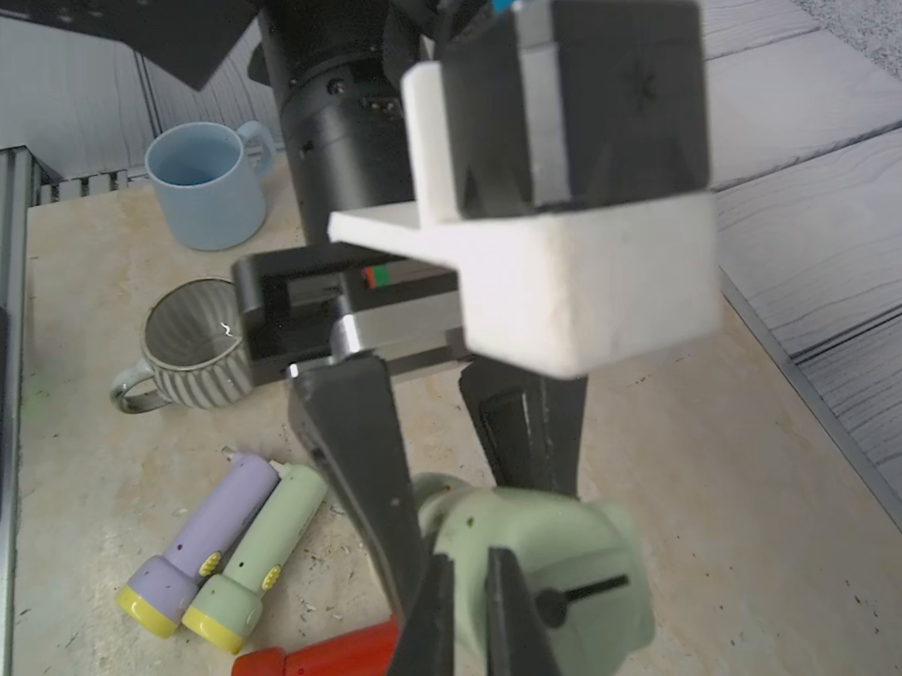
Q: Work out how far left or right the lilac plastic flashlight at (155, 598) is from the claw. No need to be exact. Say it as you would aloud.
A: Twenty-two centimetres left
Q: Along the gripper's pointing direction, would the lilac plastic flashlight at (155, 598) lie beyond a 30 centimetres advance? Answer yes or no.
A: No
